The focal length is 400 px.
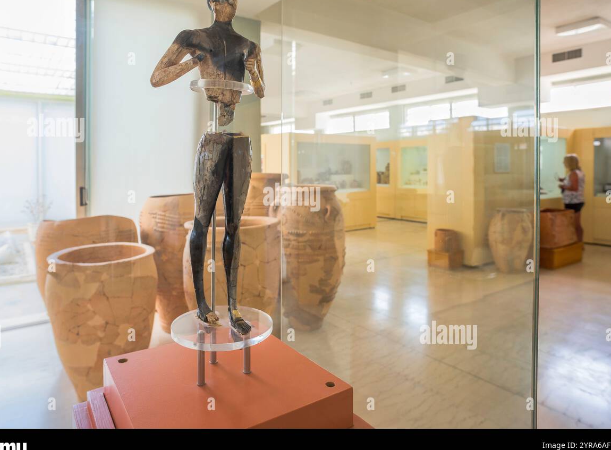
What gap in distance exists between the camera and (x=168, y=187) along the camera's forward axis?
234 centimetres

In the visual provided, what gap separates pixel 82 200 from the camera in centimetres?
250

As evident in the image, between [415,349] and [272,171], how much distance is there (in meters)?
1.42

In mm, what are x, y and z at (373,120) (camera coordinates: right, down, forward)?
(381, -588, 2282)

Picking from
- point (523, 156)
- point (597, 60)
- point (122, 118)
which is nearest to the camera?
point (523, 156)

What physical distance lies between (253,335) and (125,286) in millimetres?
1029

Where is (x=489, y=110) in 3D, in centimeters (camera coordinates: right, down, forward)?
(87, -54, 195)

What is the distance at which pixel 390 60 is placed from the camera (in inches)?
85.8

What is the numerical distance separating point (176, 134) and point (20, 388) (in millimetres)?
1584

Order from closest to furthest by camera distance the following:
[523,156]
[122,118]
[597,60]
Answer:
[523,156], [122,118], [597,60]

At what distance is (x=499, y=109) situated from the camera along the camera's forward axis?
1912mm

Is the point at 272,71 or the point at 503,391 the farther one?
the point at 272,71

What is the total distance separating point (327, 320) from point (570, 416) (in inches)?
54.5

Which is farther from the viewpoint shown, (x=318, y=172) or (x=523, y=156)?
(x=318, y=172)

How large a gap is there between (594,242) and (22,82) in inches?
295

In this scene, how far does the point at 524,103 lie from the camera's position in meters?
1.78

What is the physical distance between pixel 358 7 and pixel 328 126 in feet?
2.23

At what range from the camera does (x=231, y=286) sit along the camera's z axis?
4.31 feet

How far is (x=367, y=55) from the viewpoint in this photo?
2.28m

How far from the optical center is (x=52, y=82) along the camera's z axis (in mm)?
2596

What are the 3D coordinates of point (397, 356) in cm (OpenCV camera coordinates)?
(53, 76, 237)

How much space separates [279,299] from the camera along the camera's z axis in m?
2.76

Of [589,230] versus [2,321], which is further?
[589,230]
